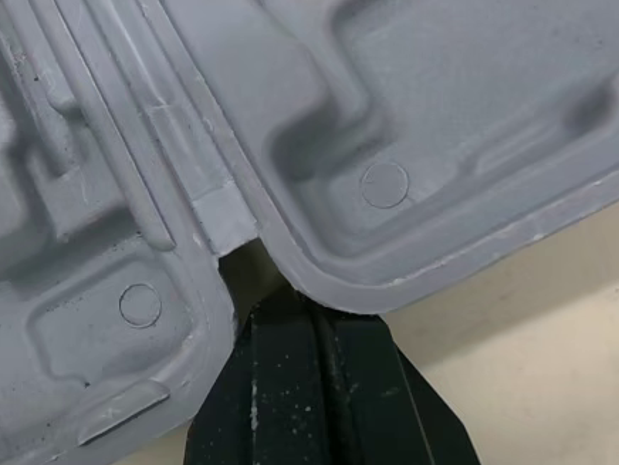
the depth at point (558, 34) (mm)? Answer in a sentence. Point (558, 34) is at a depth of 97 mm.
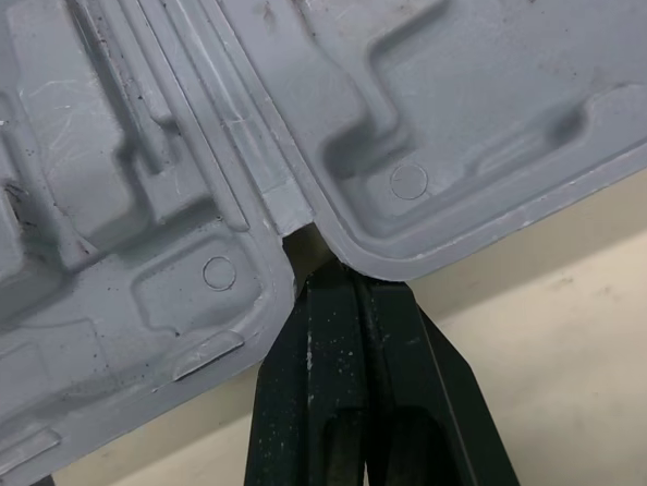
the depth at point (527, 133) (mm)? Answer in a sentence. Point (527, 133) is at a depth of 90 mm.
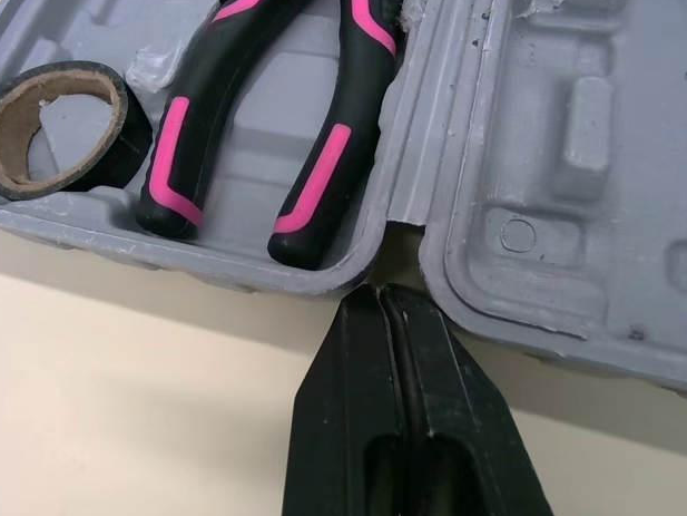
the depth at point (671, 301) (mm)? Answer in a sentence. Point (671, 301) is at a depth of 91 mm.
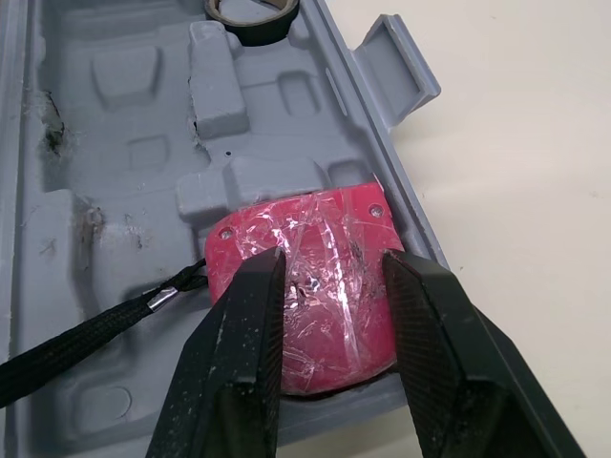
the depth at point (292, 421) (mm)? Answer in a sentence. Point (292, 421) is at a depth of 90 mm.
